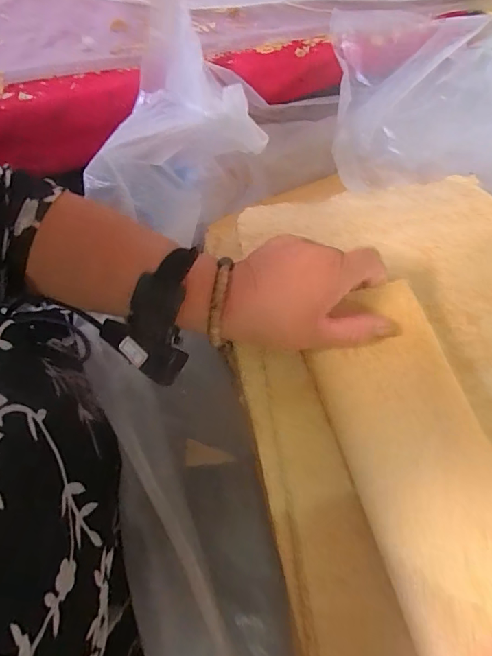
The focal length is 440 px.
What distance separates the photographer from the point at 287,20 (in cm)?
57.4

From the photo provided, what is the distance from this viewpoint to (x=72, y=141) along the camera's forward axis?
0.571 m

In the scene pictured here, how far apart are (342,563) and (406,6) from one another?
0.671 metres

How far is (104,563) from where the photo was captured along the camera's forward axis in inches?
13.47

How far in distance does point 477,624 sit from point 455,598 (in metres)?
0.016

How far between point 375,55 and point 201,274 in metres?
0.461

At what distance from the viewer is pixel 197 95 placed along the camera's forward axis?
37.7 cm

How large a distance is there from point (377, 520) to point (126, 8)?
0.695m

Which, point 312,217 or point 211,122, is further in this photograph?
point 312,217

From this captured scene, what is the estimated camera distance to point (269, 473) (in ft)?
1.161

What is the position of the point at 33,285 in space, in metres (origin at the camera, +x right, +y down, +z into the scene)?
(-0.169, -0.037, 0.346)

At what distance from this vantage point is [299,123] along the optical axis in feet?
2.005

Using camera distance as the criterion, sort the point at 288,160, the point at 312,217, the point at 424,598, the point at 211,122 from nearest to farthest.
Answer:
the point at 424,598 < the point at 211,122 < the point at 312,217 < the point at 288,160

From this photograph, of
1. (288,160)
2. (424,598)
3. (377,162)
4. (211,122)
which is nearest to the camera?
(424,598)

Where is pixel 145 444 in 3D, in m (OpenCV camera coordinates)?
(-0.091, 0.099, 0.418)

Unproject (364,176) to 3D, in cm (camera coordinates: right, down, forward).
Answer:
(14.9, -19.6, 53.4)

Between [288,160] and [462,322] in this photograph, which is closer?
[462,322]

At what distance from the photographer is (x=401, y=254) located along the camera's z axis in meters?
0.410

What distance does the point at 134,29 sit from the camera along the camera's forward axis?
1.888ft

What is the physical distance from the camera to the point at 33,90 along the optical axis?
534mm

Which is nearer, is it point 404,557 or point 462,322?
point 404,557

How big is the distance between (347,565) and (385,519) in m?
0.044

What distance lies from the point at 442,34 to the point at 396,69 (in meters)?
0.070
